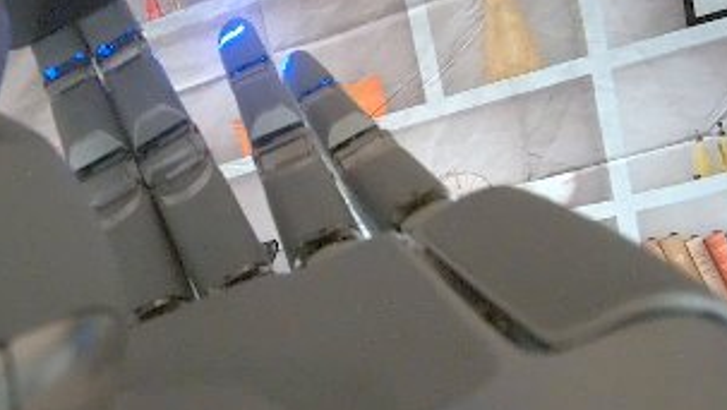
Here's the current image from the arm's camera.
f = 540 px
Query: What's the distance to point (536, 44) from the camera position, in mm? Number only.
Result: 586
Query: Camera distance of point (557, 181), in mm? Number only.
Result: 624
Query: If you measured straight from point (557, 181) to point (536, 44) with a ruler, what would you get, in mm? Number only.
Result: 133
Query: Looking at this photo, what's the depth of point (701, 25), in mm? Number only.
Result: 610
